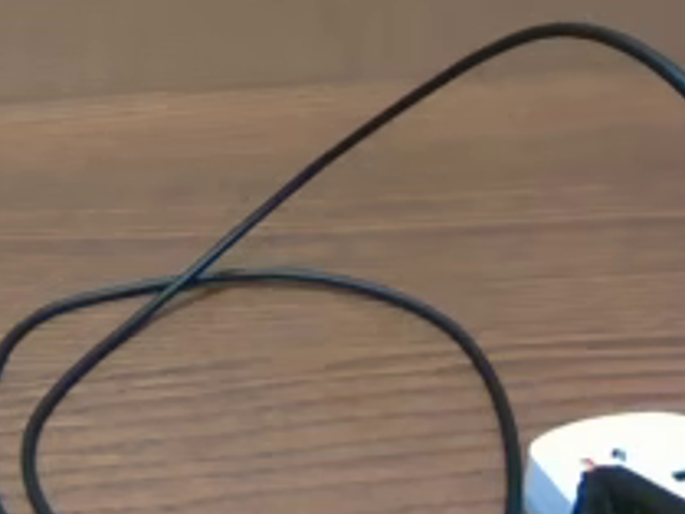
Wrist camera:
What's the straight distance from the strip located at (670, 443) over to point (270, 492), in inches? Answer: 4.7 in
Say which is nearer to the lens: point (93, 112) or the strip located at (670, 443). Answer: the strip located at (670, 443)
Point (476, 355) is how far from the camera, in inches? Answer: 16.8 in
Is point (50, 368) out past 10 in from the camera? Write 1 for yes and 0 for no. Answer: 1
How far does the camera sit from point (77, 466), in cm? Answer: 35.9 cm
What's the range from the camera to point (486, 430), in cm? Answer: 39.3 cm
